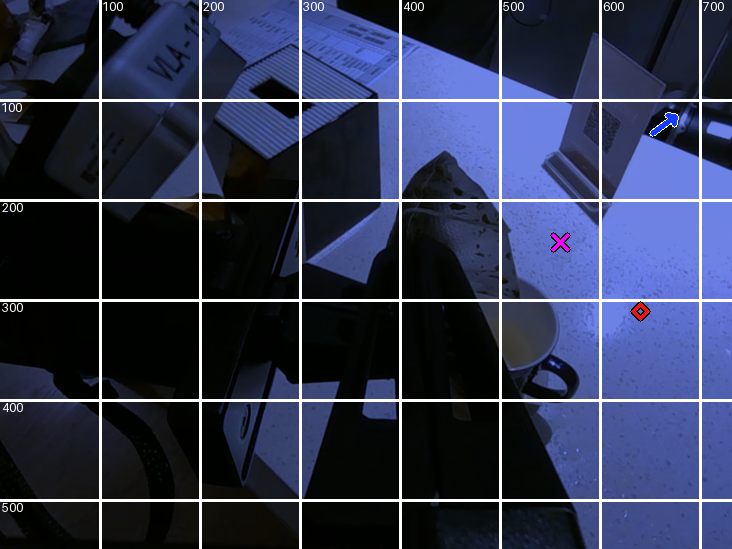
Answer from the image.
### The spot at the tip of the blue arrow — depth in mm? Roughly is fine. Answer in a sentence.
The camera is separated from the spot at the tip of the blue arrow by 1564 millimeters.

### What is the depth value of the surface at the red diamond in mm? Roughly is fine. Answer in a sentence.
The surface at the red diamond appears at a camera distance of 509 millimeters.

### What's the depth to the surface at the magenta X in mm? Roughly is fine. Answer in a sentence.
The surface at the magenta X has a depth from the camera of 567 millimeters.

